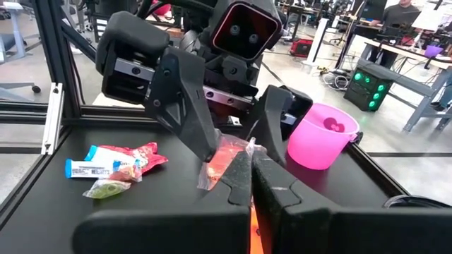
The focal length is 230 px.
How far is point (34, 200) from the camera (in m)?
0.36
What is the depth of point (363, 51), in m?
3.43
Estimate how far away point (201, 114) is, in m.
0.15
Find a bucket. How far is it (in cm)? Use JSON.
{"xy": [328, 133], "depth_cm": 48.1}
